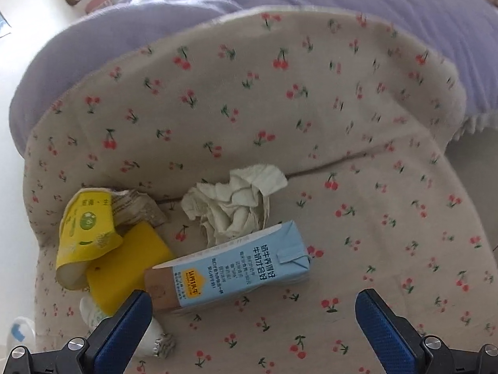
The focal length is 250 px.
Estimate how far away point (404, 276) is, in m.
0.17
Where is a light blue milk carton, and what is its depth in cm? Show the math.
Pixel: (237, 266)
Edges: (218, 245), (235, 295)
Size in pixels = √((235 - 218)² + (295 - 245)²) = 53 px
Real size ≈ 3.4 cm
Distance from the camera = focal length × real size / size in pixels = 250 × 3.4 / 53 = 16.0 cm
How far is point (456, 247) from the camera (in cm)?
16.2
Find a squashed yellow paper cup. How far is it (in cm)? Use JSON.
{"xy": [86, 233], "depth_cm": 16.9}
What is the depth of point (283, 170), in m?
0.21
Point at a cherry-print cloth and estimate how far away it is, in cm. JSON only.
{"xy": [332, 121], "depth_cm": 19.3}
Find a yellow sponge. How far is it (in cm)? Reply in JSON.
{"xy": [126, 268], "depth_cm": 18.8}
